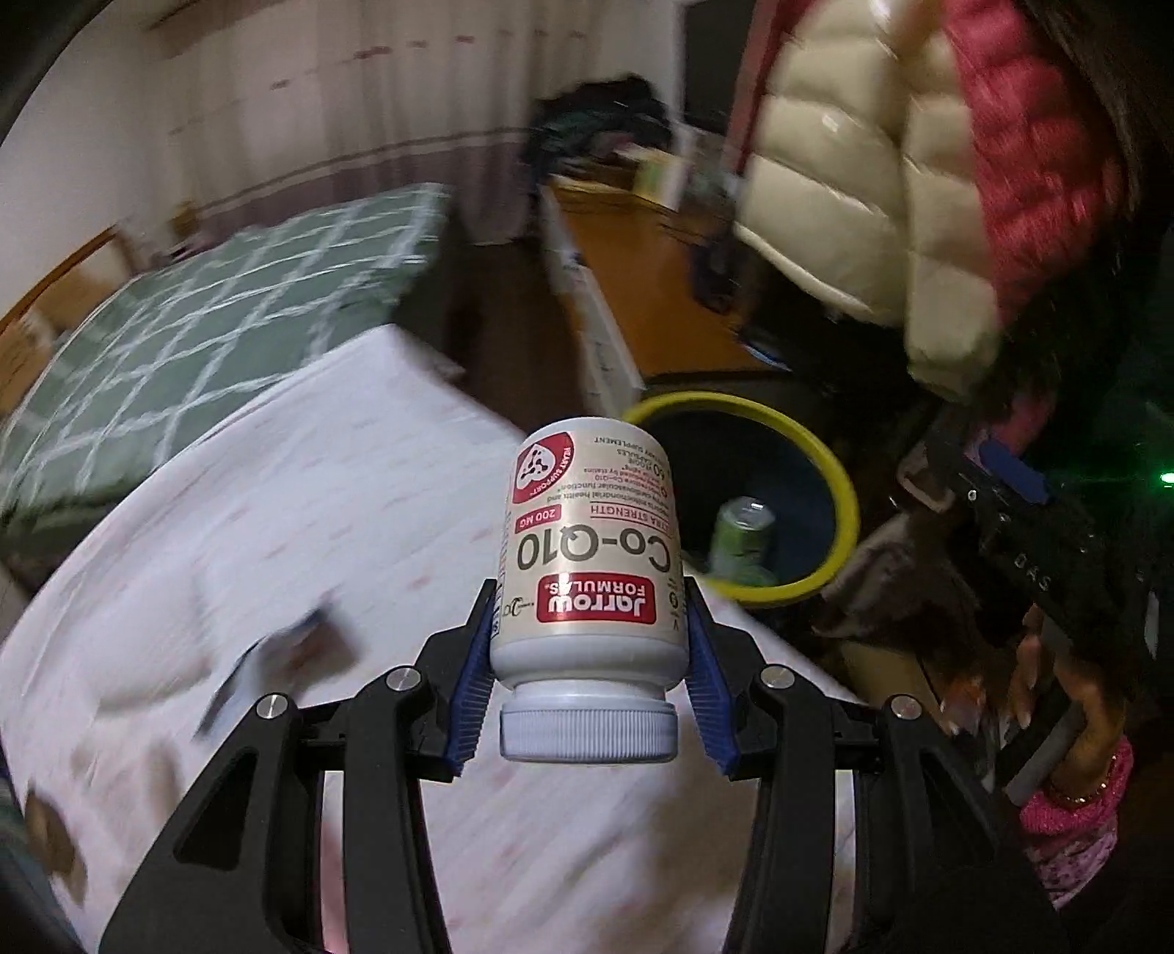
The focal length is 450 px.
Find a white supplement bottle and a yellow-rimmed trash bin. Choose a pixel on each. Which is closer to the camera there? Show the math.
White supplement bottle: pixel (589, 558), depth ≈ 9.3 cm
Yellow-rimmed trash bin: pixel (837, 478), depth ≈ 38.3 cm
Comparison: 9.3 < 38.3
Closer to the camera: white supplement bottle
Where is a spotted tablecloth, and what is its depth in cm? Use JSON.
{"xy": [331, 514], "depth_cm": 28.2}
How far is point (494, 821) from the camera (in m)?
0.167
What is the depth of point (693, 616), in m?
0.101
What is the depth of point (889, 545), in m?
0.520
